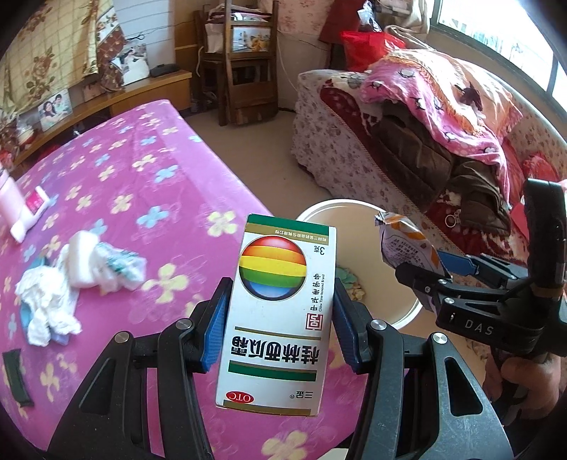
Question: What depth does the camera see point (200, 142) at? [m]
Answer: 0.366 m

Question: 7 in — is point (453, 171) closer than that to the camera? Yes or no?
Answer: no

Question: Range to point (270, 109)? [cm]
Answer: 134.4 cm

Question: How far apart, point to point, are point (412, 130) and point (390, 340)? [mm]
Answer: 626 mm

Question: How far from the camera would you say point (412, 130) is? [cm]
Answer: 48.6 cm

